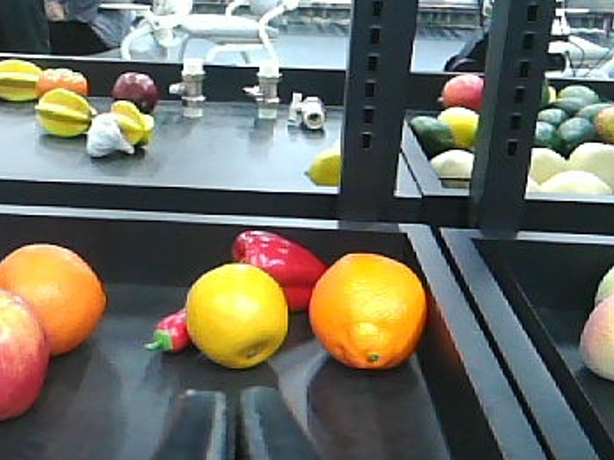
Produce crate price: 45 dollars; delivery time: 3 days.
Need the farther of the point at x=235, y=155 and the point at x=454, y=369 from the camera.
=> The point at x=235, y=155
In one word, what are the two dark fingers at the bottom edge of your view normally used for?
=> Gripping
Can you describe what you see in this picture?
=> I see several fruits and vegetables sitting in dark trays, with more produce and some metal fittings on a shelf behind them.
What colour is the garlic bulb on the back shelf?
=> The garlic bulb is white.
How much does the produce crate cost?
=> 45 dollars
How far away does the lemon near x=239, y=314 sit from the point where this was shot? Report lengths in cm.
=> Approx. 67.3 centimeters
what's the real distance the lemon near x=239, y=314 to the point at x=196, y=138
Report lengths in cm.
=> Approx. 73.8 centimeters
